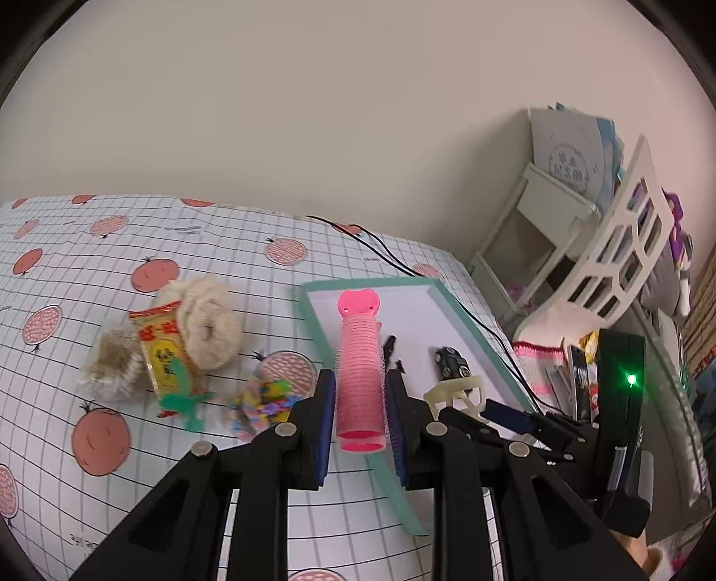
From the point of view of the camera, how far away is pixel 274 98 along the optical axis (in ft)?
1.176

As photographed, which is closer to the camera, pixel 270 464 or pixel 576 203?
pixel 270 464

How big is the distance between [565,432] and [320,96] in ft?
1.827

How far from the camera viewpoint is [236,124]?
14.79 inches

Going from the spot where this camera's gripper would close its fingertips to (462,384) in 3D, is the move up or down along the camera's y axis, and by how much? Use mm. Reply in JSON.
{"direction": "down", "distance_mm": 30}

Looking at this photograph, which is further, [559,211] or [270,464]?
[559,211]

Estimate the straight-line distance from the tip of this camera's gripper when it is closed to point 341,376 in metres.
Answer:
0.010

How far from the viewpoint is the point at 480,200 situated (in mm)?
561

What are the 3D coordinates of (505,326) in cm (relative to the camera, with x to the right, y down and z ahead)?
(32.2, 4.0, 53.3)

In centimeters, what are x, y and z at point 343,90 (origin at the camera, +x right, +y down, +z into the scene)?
(-2.3, -37.8, 36.7)

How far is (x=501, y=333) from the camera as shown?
1.462 ft

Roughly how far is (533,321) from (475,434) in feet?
1.140

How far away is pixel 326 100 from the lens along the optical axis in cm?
37.7

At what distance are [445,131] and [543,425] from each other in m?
0.519

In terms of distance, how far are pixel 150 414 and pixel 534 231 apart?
34.15 inches

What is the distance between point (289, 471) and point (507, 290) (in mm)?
661

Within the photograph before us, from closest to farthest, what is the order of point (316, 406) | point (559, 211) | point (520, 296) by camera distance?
point (316, 406) < point (559, 211) < point (520, 296)

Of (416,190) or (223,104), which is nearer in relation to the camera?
(223,104)

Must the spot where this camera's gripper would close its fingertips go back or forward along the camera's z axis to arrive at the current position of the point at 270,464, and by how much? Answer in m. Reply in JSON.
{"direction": "back", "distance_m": 0.068}

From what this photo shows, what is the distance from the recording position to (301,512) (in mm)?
170

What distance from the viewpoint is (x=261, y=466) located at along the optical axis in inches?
2.41

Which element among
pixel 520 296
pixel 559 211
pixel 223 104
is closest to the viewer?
pixel 223 104

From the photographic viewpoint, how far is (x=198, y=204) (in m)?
0.406

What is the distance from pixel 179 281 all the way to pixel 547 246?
0.889 meters

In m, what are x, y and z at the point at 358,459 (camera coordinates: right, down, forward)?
(0.001, 0.137, 0.221)

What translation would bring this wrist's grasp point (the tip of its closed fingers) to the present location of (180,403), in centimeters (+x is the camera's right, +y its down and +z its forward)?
(-13.8, 4.1, 4.3)

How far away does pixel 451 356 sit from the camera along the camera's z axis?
12.53 inches
